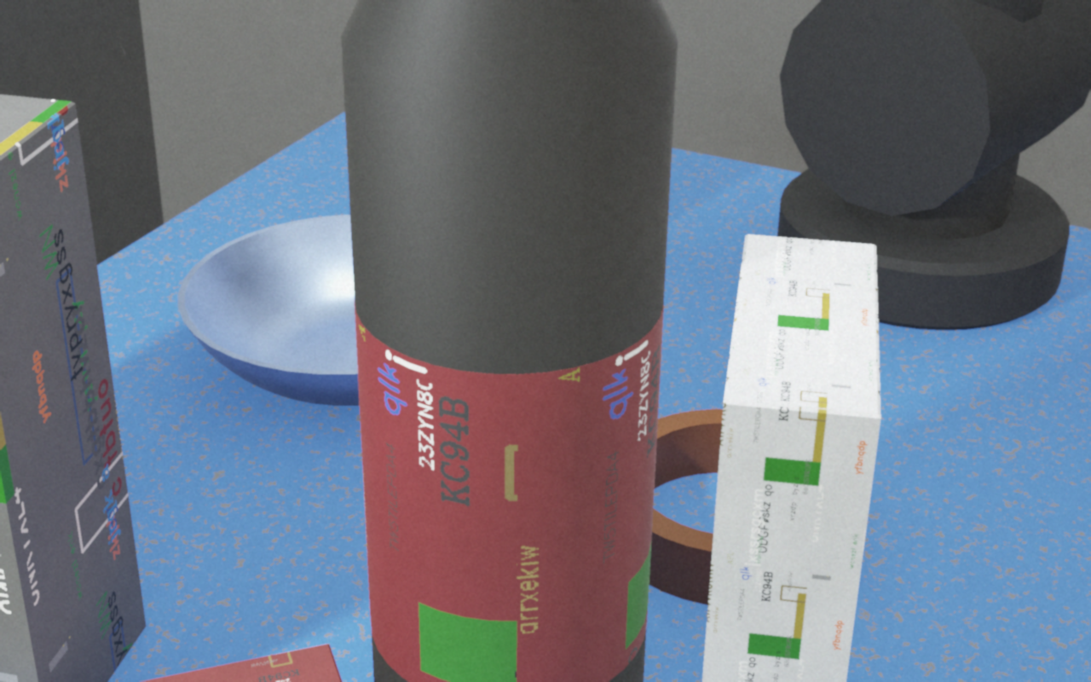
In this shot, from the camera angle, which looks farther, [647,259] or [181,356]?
[181,356]

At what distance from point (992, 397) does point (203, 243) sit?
1.308ft

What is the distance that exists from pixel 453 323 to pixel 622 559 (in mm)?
99

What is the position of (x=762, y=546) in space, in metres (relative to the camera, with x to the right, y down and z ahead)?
(0.053, 0.051, 0.406)

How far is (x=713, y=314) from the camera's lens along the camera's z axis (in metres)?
0.790

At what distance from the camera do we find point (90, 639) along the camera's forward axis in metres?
0.540

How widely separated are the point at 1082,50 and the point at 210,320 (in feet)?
1.381

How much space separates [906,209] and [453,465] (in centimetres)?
37.3

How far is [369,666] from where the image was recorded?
0.567m

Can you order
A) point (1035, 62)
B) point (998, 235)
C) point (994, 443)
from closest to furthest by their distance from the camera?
1. point (994, 443)
2. point (1035, 62)
3. point (998, 235)

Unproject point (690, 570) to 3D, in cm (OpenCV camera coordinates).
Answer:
(5.2, 8.2, 59.3)

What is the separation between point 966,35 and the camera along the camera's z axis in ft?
2.323

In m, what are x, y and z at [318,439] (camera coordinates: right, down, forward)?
(-0.095, 0.041, 0.690)

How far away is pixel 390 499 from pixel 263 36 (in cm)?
339.4

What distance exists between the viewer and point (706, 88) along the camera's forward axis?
3.482m

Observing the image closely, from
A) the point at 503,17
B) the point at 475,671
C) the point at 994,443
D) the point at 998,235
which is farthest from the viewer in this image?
the point at 998,235

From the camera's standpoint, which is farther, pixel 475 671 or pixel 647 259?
pixel 475 671

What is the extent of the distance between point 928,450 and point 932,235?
136 mm

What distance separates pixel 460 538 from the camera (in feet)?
1.517

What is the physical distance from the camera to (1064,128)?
10.862 feet

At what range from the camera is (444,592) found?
47.4 centimetres

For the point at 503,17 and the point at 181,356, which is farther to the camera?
the point at 181,356

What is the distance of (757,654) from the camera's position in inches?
16.65
